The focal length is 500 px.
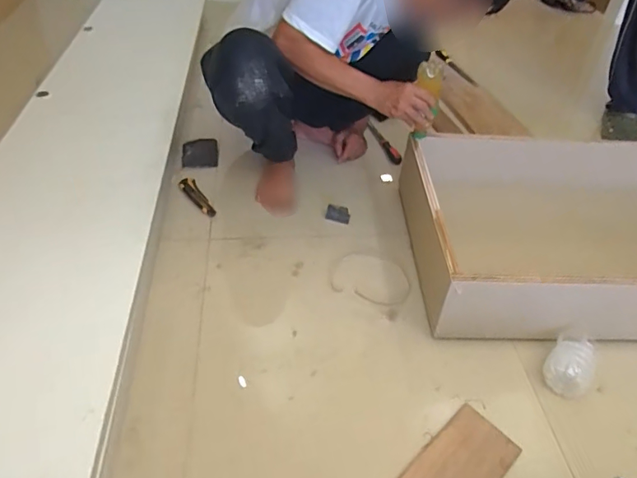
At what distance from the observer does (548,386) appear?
0.92 meters

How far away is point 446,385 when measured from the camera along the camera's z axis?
36.02 inches

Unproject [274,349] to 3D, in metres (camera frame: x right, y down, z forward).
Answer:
(-0.082, 0.206, 0.958)

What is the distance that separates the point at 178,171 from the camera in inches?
52.79

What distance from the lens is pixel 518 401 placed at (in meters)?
0.90

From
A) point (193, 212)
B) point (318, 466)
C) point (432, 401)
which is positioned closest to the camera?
point (318, 466)

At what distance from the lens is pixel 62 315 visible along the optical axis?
46.86 inches

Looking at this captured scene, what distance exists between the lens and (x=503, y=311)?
0.92 metres

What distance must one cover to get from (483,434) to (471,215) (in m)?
0.64

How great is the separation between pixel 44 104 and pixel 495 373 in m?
1.37

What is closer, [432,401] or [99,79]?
[432,401]

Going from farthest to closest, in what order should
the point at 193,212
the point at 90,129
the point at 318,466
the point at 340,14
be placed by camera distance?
the point at 90,129 > the point at 193,212 > the point at 340,14 > the point at 318,466

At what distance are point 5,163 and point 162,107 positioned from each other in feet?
1.46

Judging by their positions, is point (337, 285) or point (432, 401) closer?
point (432, 401)

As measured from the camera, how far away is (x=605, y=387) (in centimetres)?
91.3

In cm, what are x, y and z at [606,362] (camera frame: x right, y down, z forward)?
(54.8, 23.5, 94.5)

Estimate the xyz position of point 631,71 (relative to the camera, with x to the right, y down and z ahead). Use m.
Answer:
(0.995, -0.530, 1.528)

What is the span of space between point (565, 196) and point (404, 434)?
82.0 centimetres

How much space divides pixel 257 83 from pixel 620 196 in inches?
39.60

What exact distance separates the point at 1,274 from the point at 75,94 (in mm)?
570

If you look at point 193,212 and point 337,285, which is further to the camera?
point 193,212

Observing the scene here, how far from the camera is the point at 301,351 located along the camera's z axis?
0.96 metres

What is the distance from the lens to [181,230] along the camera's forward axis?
3.762 ft
